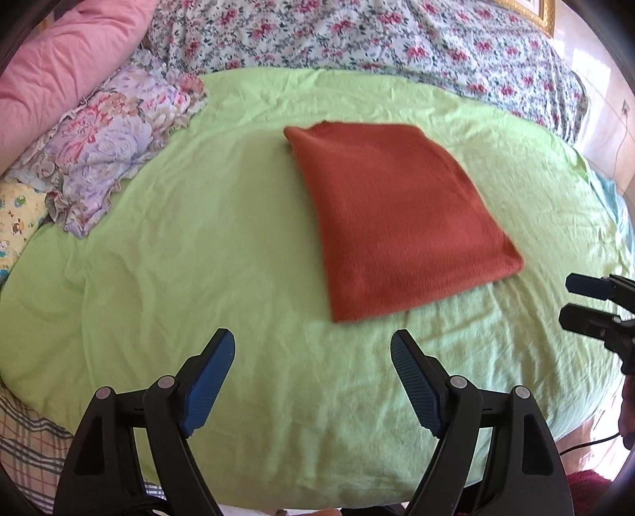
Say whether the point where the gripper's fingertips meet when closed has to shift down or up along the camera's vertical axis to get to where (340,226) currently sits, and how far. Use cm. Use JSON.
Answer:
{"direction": "up", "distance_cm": 7.3}

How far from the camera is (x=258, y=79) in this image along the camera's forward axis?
16.53 inches

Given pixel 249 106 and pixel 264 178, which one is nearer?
pixel 264 178

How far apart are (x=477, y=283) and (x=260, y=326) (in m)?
0.228

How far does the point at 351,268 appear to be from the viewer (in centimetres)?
21.8

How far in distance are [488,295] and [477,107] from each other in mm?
504

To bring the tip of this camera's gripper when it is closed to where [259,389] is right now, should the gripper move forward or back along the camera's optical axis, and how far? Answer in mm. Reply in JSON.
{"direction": "forward", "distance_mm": 61}

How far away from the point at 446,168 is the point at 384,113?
234mm

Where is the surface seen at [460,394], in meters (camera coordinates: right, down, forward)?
(0.051, 0.044, 0.065)

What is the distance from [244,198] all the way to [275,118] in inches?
9.17

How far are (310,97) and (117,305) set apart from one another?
1.688 feet

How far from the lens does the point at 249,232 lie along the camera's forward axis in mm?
281

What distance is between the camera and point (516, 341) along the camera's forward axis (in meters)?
0.199

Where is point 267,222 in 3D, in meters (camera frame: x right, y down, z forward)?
(-0.054, -0.051, 0.287)

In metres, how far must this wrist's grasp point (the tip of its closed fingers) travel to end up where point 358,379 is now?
0.099

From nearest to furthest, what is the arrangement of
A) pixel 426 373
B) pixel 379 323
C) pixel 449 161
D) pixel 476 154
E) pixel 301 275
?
pixel 426 373 < pixel 379 323 < pixel 301 275 < pixel 449 161 < pixel 476 154

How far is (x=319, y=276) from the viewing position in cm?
24.8

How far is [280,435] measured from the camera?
17.1 centimetres

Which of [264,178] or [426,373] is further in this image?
[264,178]

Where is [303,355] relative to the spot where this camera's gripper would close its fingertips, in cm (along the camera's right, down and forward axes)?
(-0.8, 4.5, 7.7)

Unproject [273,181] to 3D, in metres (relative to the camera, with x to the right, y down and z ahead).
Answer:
(-0.056, -0.118, 0.326)

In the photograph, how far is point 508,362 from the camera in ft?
0.618

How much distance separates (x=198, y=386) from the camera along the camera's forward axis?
0.073 metres

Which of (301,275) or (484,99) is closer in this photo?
(301,275)

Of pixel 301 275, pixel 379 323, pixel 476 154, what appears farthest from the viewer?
pixel 476 154

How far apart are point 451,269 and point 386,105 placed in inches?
15.84

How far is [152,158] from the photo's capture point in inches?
15.00
